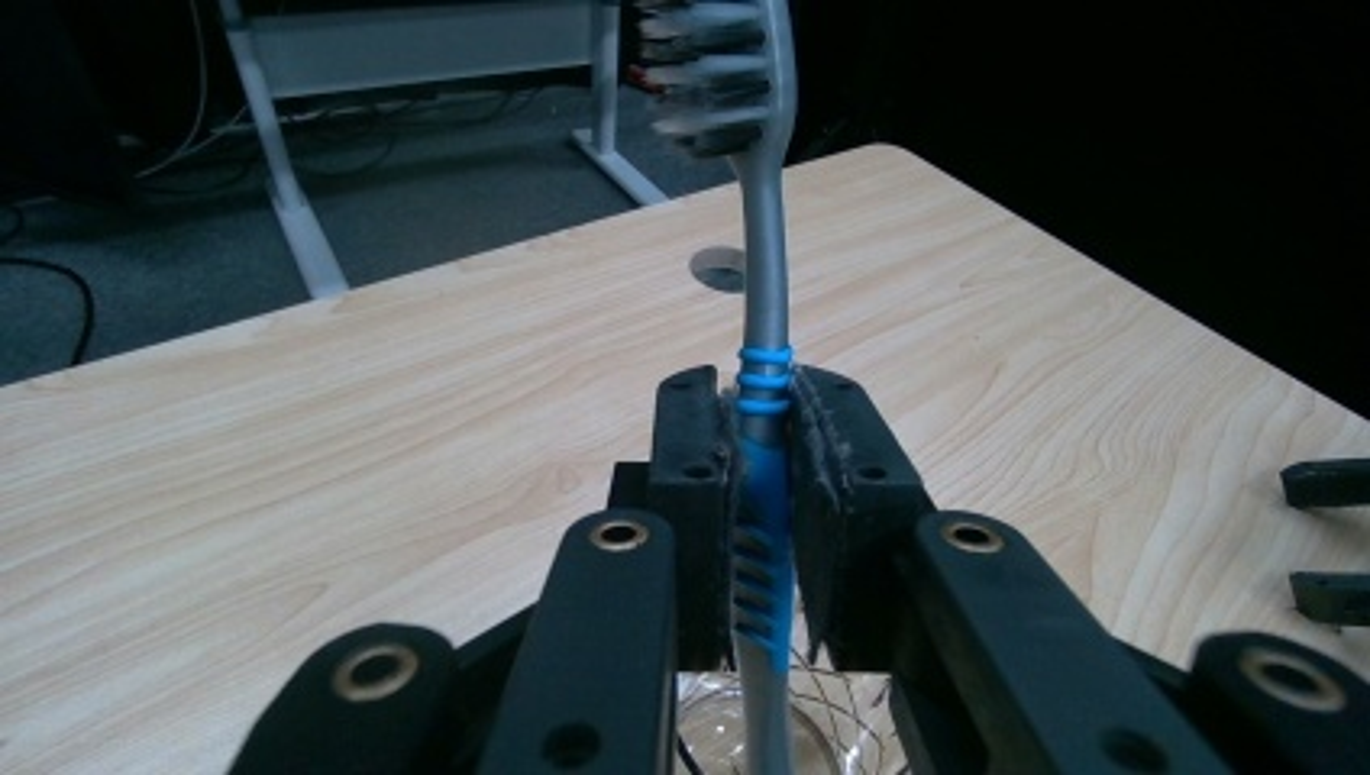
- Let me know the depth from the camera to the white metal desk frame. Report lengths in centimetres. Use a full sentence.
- In camera coordinates, the white metal desk frame has a depth of 134 cm.
